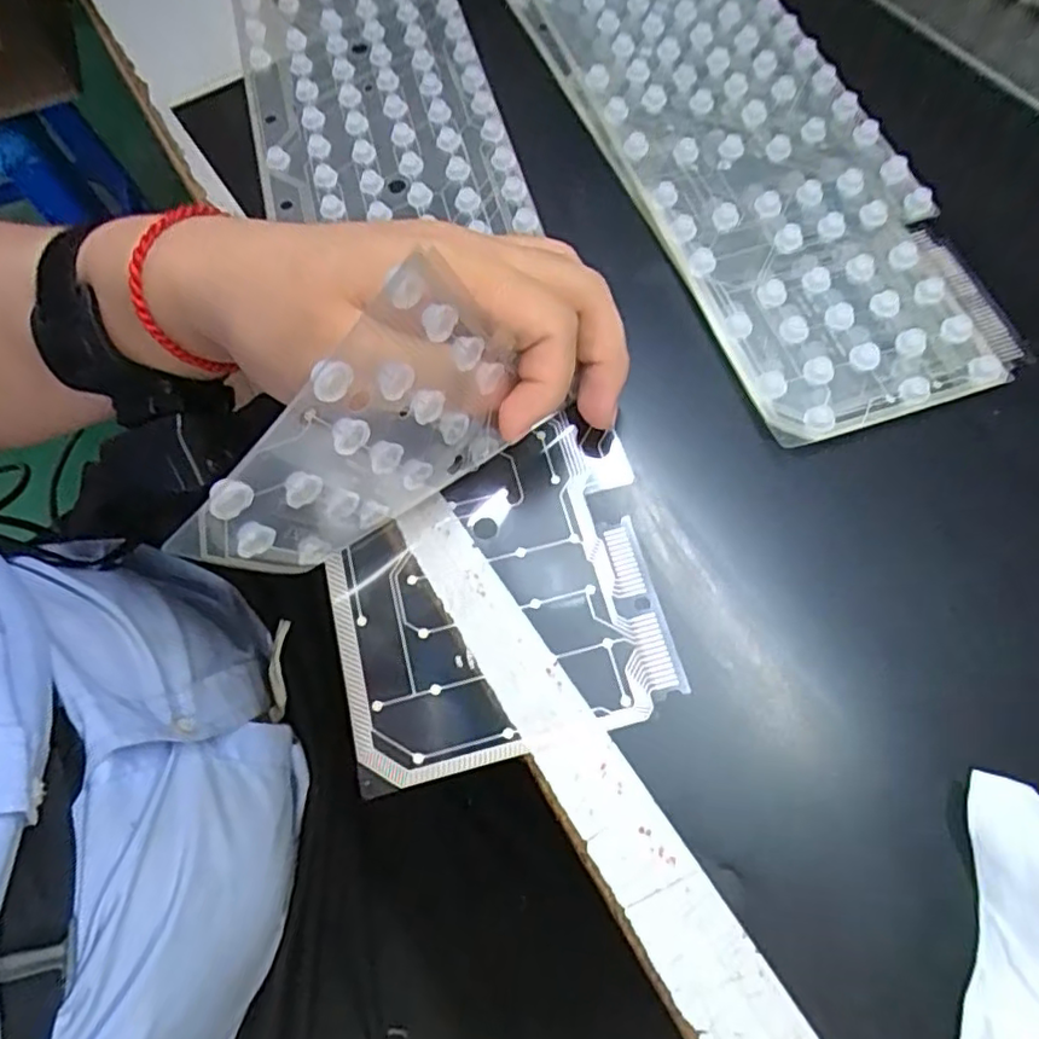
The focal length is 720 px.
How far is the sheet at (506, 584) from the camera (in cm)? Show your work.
Endpoints: (338, 647), (644, 559)
True size ~ 10.7 cm
Size in pixels = sqrt((644 - 338)**2 + (647 - 559)**2) = 318 px
Depth = focal length * true size / size in pixels = 720 * 10.7 / 318 = 24.2 cm
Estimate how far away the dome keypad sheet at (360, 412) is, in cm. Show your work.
Endpoints: (440, 256), (185, 558)
True size ~ 11.4 cm
Size in pixels = sqrt((440 - 185)**2 + (558 - 256)**2) = 395 px
Depth = focal length * true size / size in pixels = 720 * 11.4 / 395 = 20.8 cm
